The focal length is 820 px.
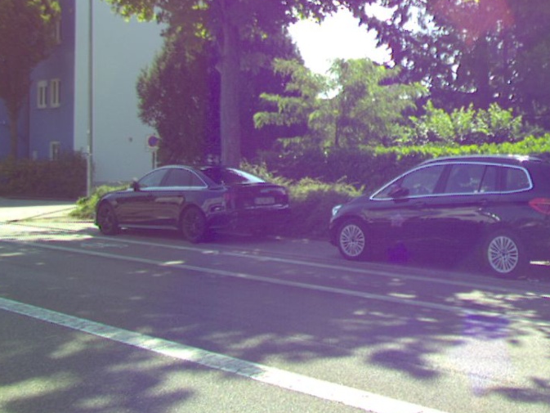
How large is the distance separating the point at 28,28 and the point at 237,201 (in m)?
20.5

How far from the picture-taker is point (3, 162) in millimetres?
34030

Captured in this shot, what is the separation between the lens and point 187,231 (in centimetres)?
1581

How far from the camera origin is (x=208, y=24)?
1928 cm

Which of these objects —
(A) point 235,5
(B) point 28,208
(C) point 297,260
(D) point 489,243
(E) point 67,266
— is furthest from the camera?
(B) point 28,208

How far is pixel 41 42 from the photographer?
33083 millimetres

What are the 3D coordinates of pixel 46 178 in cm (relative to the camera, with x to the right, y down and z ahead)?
(-908, -115, 3469)

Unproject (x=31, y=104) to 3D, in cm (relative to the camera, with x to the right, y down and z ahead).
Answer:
(-1093, -460, 3876)

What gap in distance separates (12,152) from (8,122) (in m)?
3.78

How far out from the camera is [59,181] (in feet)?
114

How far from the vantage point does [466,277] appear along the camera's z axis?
36.1 feet

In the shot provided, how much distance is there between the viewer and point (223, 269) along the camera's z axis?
11.9m

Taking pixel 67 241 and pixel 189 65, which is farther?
pixel 189 65

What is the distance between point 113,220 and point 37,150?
2209 centimetres

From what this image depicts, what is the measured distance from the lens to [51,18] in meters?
33.6

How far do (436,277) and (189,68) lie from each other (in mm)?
15829

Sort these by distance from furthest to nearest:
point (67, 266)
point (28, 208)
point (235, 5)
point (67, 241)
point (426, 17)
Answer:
1. point (426, 17)
2. point (28, 208)
3. point (235, 5)
4. point (67, 241)
5. point (67, 266)

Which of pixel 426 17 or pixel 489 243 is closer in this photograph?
pixel 489 243

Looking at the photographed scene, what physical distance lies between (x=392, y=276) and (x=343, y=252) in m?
1.68

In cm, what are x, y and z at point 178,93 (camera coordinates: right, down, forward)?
(-291, -342, 2579)

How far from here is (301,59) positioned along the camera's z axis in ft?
87.1

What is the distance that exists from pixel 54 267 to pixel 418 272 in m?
5.00

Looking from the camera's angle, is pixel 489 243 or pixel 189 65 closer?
pixel 489 243
